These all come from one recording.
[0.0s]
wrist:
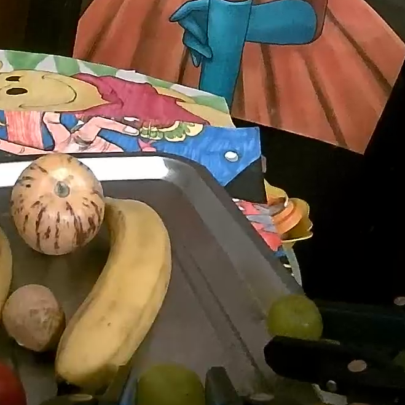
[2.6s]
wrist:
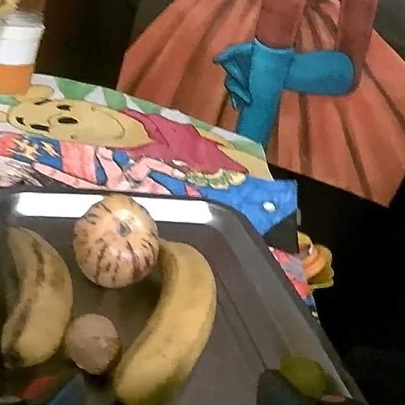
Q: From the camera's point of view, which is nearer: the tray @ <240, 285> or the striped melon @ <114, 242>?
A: The striped melon
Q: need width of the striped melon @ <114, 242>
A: ~0.051 m
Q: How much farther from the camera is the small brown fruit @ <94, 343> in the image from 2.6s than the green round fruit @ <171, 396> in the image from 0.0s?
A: 0.063 m
